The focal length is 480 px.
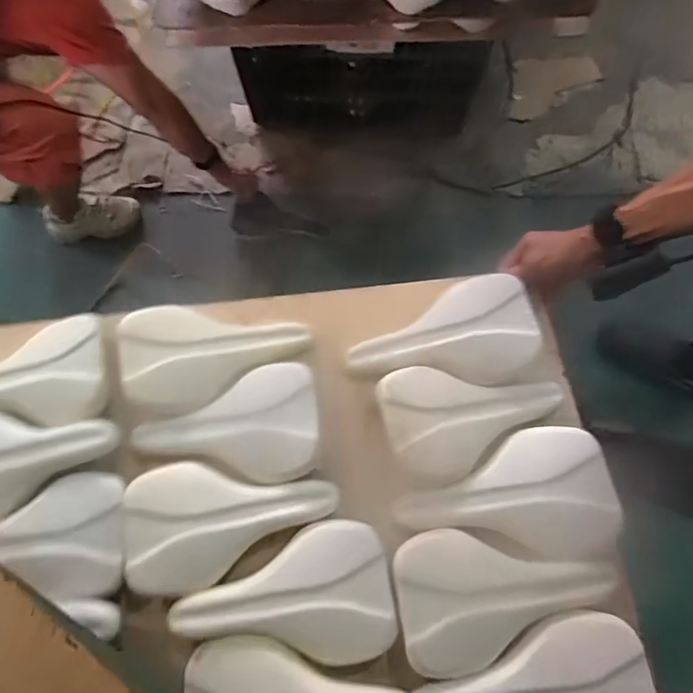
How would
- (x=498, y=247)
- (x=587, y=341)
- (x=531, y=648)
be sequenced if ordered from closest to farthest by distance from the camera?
(x=531, y=648)
(x=587, y=341)
(x=498, y=247)

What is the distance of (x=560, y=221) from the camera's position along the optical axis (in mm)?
1370

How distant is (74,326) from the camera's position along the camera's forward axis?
21.89 inches

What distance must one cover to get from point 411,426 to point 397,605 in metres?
0.173

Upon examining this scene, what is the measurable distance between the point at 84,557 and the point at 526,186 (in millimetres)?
1325

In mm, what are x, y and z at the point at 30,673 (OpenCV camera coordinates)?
(-230, 237, 339)

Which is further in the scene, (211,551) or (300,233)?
(300,233)

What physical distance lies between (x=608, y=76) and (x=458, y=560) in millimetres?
1580

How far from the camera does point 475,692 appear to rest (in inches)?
18.07

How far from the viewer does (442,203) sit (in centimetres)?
135.9

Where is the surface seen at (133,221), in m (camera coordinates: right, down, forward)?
(-0.622, -0.364, 1.364)

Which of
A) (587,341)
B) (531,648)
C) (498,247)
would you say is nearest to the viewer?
(531,648)

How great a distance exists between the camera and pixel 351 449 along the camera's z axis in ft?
1.836

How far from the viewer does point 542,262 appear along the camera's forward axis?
0.582 meters

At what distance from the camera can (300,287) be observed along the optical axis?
1431 millimetres

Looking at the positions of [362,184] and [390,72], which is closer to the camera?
[390,72]

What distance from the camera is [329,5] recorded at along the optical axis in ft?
2.801

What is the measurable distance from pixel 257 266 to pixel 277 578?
1.010 meters

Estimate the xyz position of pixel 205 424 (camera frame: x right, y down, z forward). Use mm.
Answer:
(-161, 87, 535)

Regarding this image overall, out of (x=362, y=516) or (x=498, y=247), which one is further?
(x=498, y=247)

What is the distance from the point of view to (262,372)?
539 millimetres

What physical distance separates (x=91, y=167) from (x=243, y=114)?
48.9 centimetres

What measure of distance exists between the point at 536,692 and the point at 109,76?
1182mm
